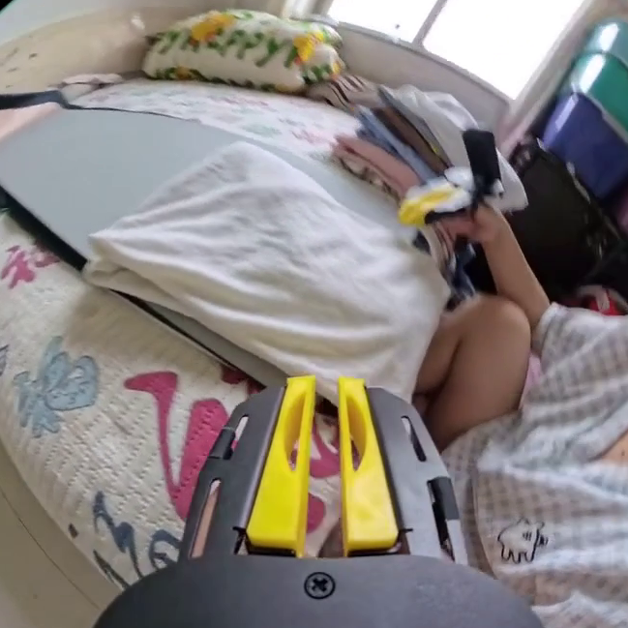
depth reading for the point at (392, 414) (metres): 0.09
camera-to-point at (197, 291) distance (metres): 0.22
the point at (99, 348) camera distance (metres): 0.19
